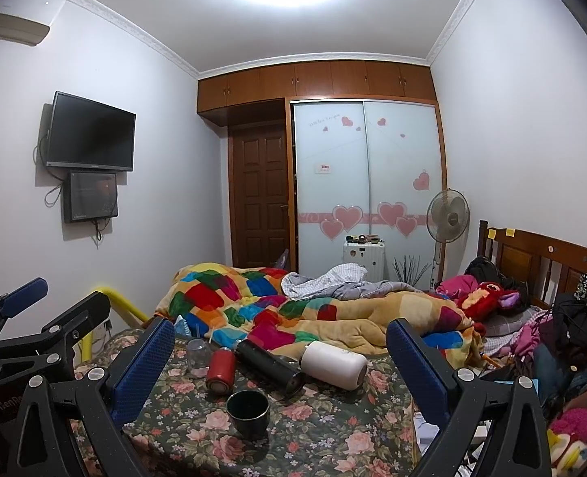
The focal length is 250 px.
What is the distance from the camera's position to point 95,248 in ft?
3.885

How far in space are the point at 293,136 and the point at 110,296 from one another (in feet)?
6.751

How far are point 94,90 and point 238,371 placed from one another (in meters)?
1.751

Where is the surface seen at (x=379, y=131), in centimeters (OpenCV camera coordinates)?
(81.6, -101.7, 212.9)

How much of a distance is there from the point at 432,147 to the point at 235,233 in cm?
248.3

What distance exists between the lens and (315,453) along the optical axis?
0.301m

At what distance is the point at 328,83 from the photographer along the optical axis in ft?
6.921

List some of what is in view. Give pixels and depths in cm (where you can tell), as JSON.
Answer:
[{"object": "red cup", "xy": [220, 370], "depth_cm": 46.0}, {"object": "white flask", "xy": [335, 365], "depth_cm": 45.6}, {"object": "clear glass", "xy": [198, 352]}, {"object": "wooden headboard", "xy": [542, 258]}, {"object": "long black flask", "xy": [269, 367], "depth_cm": 47.6}]

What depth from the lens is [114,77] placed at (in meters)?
1.133

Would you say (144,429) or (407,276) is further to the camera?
(407,276)

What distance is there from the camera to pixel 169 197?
2.002 m

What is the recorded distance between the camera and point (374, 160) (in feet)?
7.166

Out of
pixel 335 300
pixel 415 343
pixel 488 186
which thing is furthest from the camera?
pixel 488 186

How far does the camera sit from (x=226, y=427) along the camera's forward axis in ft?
1.172

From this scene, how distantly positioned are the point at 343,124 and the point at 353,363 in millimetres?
2225

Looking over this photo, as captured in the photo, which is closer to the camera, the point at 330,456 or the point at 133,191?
the point at 330,456

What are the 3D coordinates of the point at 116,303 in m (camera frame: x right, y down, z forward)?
(-1.145, 0.413, 1.302)

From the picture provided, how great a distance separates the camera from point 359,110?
2137mm
